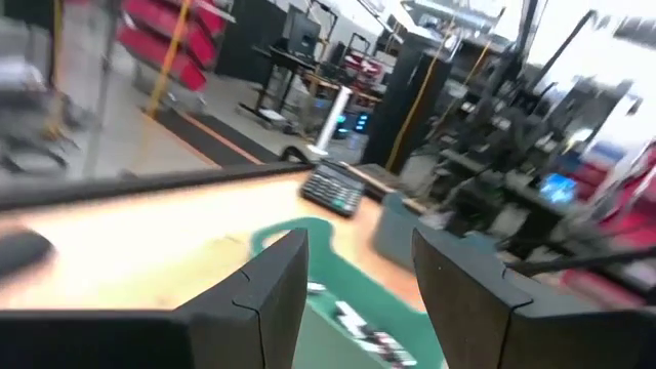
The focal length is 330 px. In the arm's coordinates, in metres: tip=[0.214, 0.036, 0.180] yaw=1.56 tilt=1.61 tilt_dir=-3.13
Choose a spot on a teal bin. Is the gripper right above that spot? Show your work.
Teal bin: pixel (326, 347)
Going straight down, the gripper lands: below the image
Gap right in the image ≈ 0.042 m
Gap up in the image ≈ 0.102 m
Image right, in the arm's axes = (cos(yaw), sin(yaw)) = (cos(1.56), sin(1.56)) = (0.011, 1.000)
Image up, in the arm's axes = (-sin(yaw), cos(yaw)) = (-1.000, 0.011)
Move = gap right · image right + gap up · image up = 0.042 · (0.011, 1.000) + 0.102 · (-1.000, 0.011) = (-0.102, 0.043) m
Target = tip + move = (0.214, 0.036) + (-0.102, 0.043) = (0.112, 0.079) m
Length of the move = √((-0.102)² + 0.043²) = 0.111 m
Lined up (within 0.02 m)? 0.111 ≥ 0.02, so no
